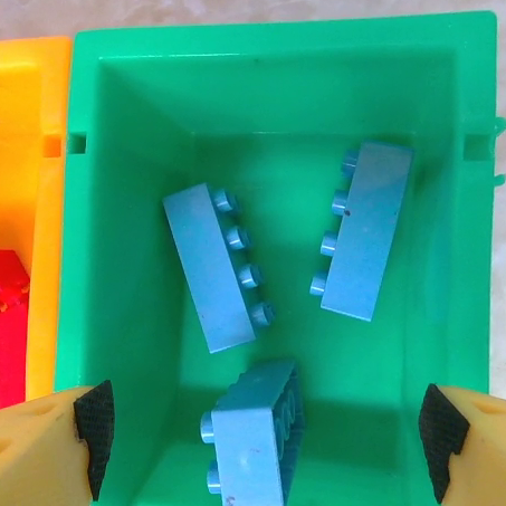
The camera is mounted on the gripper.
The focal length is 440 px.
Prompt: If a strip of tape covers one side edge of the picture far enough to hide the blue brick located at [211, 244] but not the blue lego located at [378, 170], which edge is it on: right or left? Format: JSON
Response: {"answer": "left"}

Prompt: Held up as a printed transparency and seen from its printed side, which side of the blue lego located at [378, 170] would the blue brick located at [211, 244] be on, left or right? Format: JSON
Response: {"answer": "left"}

